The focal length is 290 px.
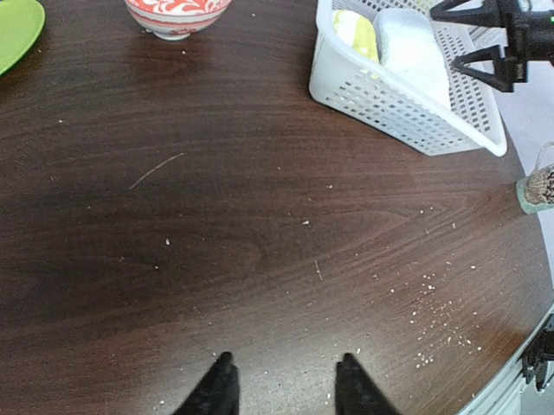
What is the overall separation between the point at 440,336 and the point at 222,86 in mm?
369

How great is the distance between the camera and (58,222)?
7.15 inches

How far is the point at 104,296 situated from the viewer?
183mm

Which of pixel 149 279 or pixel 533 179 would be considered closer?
pixel 149 279

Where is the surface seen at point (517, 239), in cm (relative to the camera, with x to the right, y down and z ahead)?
(43.4, 4.2, 42.3)

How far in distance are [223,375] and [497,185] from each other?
54.9 cm

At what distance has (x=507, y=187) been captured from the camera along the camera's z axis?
0.452 meters

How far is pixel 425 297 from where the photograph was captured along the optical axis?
11.64 inches

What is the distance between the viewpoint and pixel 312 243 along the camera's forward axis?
0.260 metres

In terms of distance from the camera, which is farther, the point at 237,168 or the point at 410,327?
the point at 410,327

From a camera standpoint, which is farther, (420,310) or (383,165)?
(383,165)

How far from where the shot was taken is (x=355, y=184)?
0.297 m

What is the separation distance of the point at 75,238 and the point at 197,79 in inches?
7.34

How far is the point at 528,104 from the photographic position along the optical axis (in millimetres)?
507

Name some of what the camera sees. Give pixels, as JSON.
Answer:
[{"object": "small glass jar", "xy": [538, 185]}]

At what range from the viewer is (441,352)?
28.6 cm

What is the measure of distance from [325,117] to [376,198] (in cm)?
10.6

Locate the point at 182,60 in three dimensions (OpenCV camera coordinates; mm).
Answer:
(-106, -161, 260)
